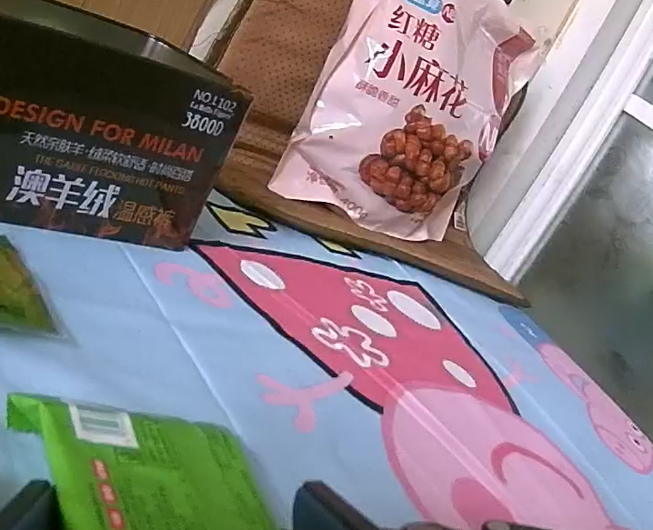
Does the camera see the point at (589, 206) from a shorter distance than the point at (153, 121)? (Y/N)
N
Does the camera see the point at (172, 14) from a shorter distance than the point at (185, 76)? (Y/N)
N
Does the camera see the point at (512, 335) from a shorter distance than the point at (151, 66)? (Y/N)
N
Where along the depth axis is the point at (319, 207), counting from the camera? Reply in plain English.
51.9 cm or so.
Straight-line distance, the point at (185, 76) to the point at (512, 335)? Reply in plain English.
Looks like 35.1 cm.
